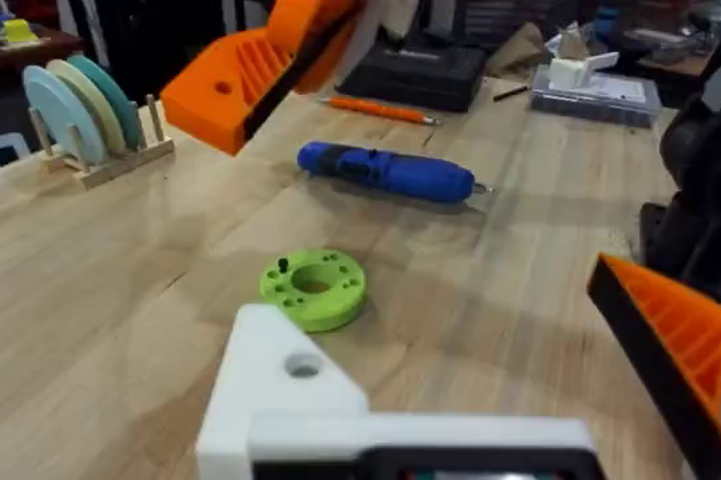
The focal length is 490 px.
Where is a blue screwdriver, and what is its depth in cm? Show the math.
Location: (427, 178)
Edge pixels: (300, 151), (489, 191)
Span in the image = √((489 − 300)² + (191 − 151)²) = 193 px
True span ≈ 22.8 cm
Distance from the camera = focal length × true span / span in the image = 490 × 22.8 / 193 = 57.9 cm
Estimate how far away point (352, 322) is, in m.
0.397
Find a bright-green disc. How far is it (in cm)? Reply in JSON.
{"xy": [313, 280], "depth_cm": 42.5}
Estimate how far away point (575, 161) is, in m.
0.659
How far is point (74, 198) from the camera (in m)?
0.527
